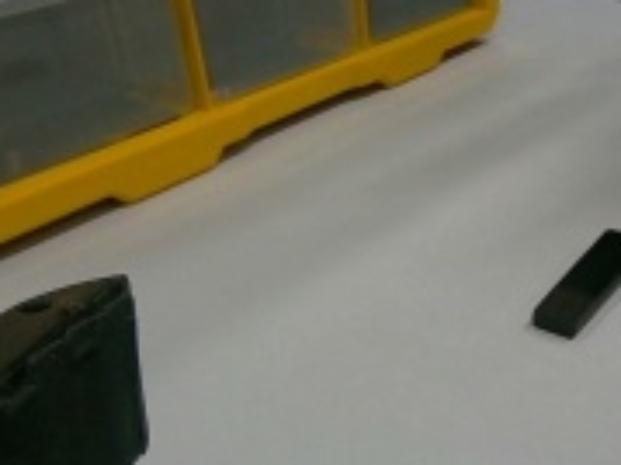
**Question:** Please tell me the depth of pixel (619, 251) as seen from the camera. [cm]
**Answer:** about 26.5 centimetres

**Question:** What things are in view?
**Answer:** A yellow-framed case with clear panels, a black bar, a dark gripper finger and a pale surface.

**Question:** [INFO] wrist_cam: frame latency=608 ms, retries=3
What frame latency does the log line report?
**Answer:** The log line reports a frame latency of 608 ms.

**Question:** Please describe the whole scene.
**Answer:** A pale, mostly bare surface fills much of the view, with a yellow-framed case with see-through panels across the top left. A dark bar lies at the right edge, and a dark, rough-looking piece, probably a gripper finger, juts in at the lower left. The image is slightly blurry.

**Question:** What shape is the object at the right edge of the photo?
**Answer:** It is a long, narrow rectangular bar.

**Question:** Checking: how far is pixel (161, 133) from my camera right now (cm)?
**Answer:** about 37.3 centimetres

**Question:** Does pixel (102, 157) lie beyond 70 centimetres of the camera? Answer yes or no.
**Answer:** no

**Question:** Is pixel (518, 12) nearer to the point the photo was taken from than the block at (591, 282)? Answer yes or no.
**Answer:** no

